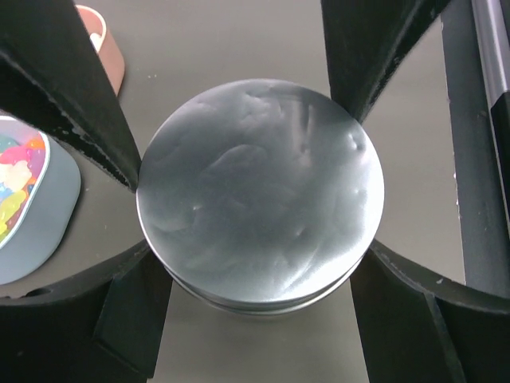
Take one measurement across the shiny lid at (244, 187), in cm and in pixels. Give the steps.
True span ≈ 8.1 cm
Endpoints: (154, 135), (363, 255)
Span in pixels = √((363 − 154)² + (255 − 135)²) = 241 px
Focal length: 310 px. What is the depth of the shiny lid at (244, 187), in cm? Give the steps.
Depth = focal length × true span ÷ span in pixels = 310 × 8.1 ÷ 241 = 10.4 cm
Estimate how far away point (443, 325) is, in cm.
6.2
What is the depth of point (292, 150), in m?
0.105
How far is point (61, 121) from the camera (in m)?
0.070
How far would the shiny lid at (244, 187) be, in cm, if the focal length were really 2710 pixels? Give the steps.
Depth = focal length × true span ÷ span in pixels = 2710 × 8.1 ÷ 241 = 91.1 cm
